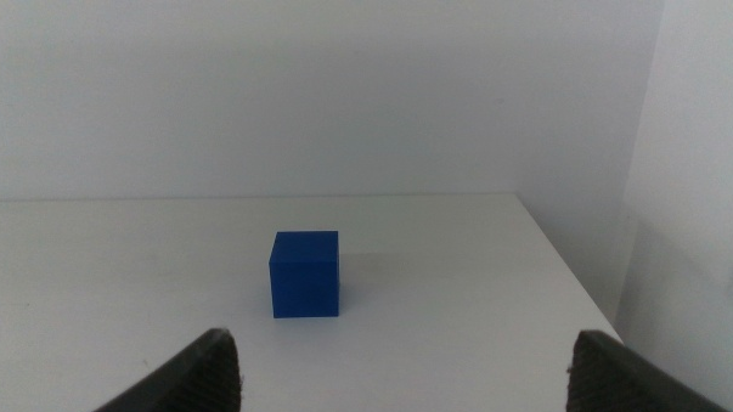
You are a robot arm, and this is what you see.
### how much further does the gripper need to advance to be level with the blue cube
a) 5.4 inches
b) 10.8 inches
c) 2.7 inches
b) 10.8 inches

### What left-right shift would put the TCP in line with the blue cube?
a) left by 2.4 inches
b) right by 2.4 inches
a) left by 2.4 inches

